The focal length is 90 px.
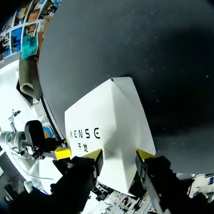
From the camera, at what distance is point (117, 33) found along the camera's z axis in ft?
0.358

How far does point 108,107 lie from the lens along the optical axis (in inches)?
4.51

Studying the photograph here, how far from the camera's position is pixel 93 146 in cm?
14.2

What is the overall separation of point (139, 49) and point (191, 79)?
2.94 inches

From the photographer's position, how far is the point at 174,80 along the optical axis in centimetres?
8.7

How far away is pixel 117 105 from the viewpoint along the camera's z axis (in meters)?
0.110

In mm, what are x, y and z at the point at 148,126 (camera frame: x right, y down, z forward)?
(65, 30, 133)

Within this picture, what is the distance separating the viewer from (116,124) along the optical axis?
4.18 inches

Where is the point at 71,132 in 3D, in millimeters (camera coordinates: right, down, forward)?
(-93, 63, 225)

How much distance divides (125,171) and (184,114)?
10.6 cm

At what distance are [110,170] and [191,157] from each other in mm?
140

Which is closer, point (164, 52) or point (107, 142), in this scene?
point (164, 52)

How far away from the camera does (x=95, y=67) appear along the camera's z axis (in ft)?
0.541

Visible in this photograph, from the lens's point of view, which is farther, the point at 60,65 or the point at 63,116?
the point at 63,116

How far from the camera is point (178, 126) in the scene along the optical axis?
0.326 ft

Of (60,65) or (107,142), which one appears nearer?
(107,142)

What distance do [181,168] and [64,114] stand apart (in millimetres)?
452

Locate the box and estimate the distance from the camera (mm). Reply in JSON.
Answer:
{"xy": [108, 125], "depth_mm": 116}
